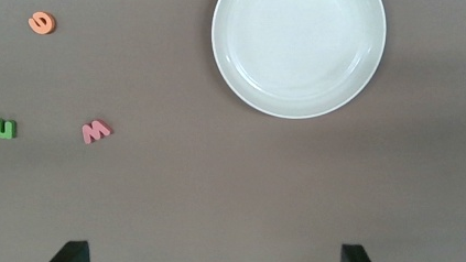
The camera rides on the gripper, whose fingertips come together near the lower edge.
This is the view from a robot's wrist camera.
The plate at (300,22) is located 37.4 centimeters from the end effector's fingertips.
